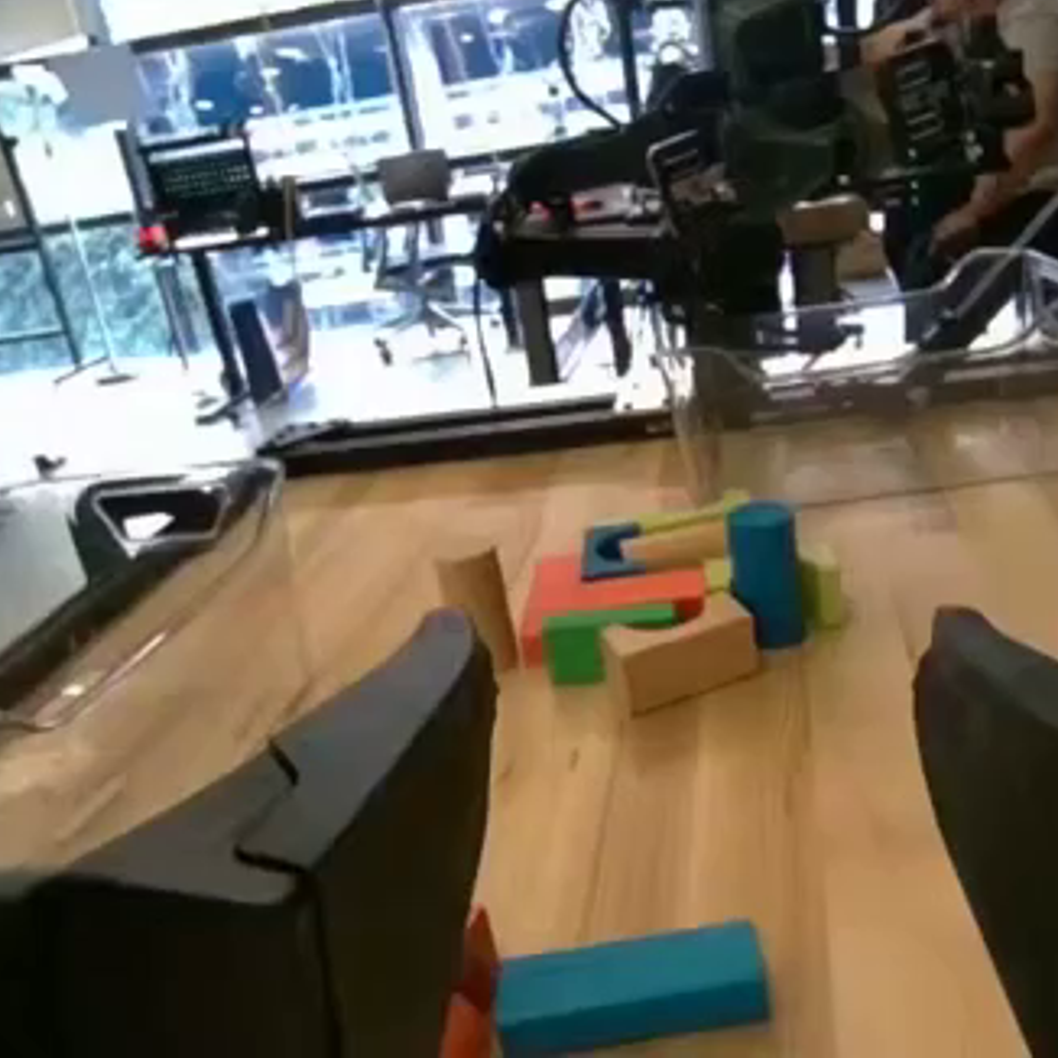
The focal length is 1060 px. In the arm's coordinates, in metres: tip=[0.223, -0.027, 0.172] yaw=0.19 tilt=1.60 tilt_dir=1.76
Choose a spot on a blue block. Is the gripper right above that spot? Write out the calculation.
Blue block: at (611, 994)
Where the gripper would land: below the picture
Error right in the picture ≈ -0.033 m
Error up in the picture ≈ 0.121 m
Picture right, in the arm's axes = (cos(yaw), sin(yaw)) = (cos(0.19), sin(0.19)) = (0.982, 0.189)
Picture up, in the arm's axes = (-sin(yaw), cos(yaw)) = (-0.189, 0.982)
Move = error right × picture right + error up × picture up = -0.033 × (0.982, 0.189) + 0.121 × (-0.189, 0.982) = (-0.055, 0.113) m
Goal = tip + move = (0.223, -0.027) + (-0.055, 0.113) = (0.168, 0.086) m
Distance to move = √((-0.055)² + 0.113²) = 0.126 m
Lined up (within 0.02 m)? 0.126 ≥ 0.02, so no
